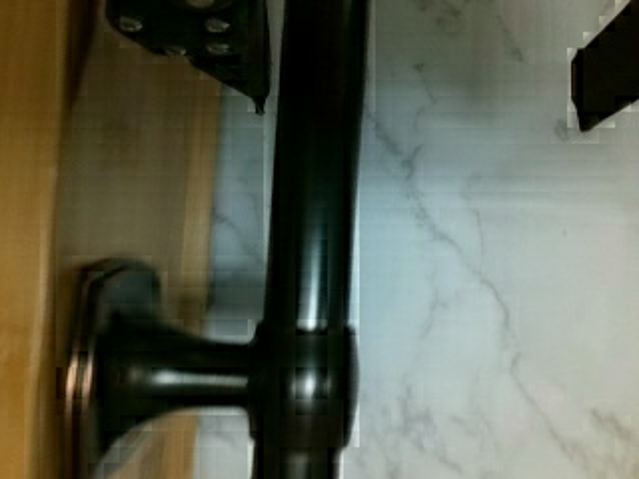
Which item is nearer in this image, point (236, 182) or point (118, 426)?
point (118, 426)

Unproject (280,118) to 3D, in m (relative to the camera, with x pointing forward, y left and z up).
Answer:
(0.150, 0.010, 0.030)

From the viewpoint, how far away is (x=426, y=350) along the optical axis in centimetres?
23.3

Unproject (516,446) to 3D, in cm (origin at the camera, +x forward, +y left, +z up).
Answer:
(23.1, -7.2, -7.6)

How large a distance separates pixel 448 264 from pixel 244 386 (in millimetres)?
113

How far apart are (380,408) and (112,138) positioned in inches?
5.67

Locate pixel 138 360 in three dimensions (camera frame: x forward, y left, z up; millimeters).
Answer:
(141, 42, -28)

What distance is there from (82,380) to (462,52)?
7.04 inches

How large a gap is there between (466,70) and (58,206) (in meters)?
0.169

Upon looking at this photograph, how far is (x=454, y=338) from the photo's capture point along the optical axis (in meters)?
0.233

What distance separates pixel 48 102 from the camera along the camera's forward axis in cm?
10.9

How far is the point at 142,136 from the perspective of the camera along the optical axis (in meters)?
0.166

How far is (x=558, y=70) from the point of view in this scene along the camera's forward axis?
232 mm

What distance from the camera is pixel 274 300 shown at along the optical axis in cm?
14.7

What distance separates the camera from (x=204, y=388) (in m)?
0.144

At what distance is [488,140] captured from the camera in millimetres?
233

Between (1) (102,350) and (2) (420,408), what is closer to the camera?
(1) (102,350)

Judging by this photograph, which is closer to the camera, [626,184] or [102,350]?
[102,350]

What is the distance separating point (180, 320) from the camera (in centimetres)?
20.6

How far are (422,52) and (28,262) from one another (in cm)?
17.3

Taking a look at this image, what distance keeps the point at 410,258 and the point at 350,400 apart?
9.5cm
